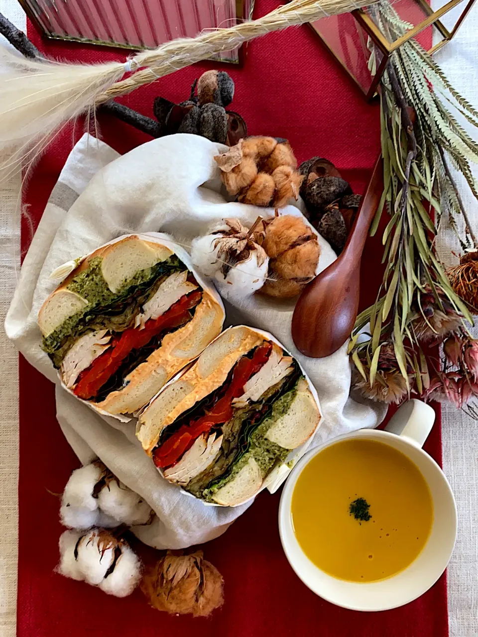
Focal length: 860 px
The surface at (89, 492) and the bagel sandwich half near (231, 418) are 10.5cm apart.
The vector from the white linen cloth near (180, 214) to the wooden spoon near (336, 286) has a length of 10.8cm.
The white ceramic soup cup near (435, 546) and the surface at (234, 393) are 16.8cm apart.
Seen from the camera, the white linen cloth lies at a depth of 54.2cm.
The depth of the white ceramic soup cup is 55.7cm.
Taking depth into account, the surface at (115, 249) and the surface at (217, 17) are 17.4cm apart.
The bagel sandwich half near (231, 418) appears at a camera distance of 53.2cm.
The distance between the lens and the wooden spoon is 53.0cm.
